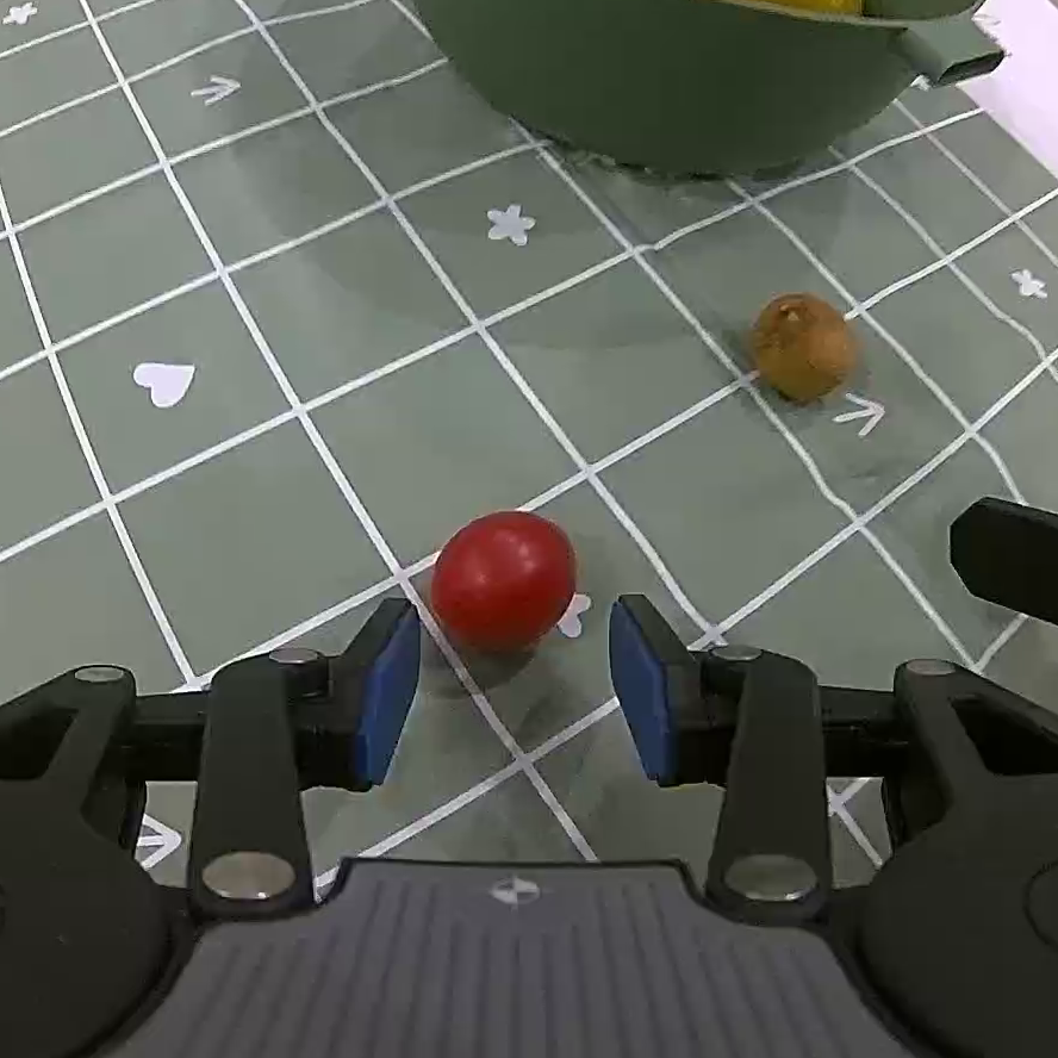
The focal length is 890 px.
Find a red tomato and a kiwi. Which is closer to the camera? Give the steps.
Red tomato: at (505, 578), depth ~ 15.4 cm
Kiwi: at (803, 346), depth ~ 20.8 cm
Depths: 15.4 < 20.8
Answer: red tomato
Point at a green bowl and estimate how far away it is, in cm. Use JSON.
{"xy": [627, 74], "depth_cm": 20.6}
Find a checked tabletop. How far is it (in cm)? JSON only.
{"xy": [31, 277], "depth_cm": 21.3}
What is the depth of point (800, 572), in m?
0.196
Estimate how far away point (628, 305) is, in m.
0.230
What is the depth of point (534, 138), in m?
0.258
